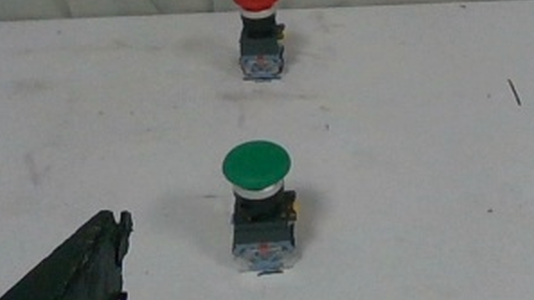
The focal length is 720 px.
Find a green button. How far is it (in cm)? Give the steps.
Location: (254, 166)
Opposite edges: (223, 165), (290, 165)
Size in the image = 290 - 223 = 67 px
Real size ≈ 3.7 cm
Distance from the camera = focal length × real size / size in the image = 720 × 3.7 / 67 = 39.8 cm
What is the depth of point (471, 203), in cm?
47.5
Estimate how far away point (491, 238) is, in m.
0.448
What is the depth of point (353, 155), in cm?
52.0
